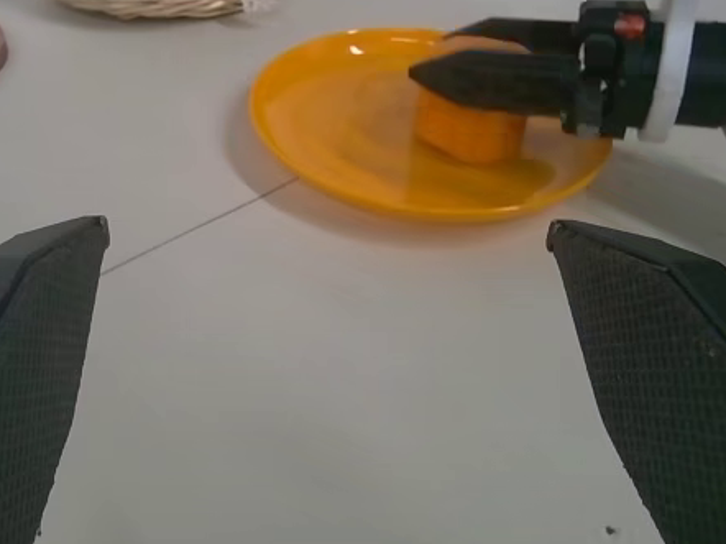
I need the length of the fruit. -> Somewhere around 5 centimeters.
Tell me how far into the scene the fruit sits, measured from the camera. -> About 31 centimeters.
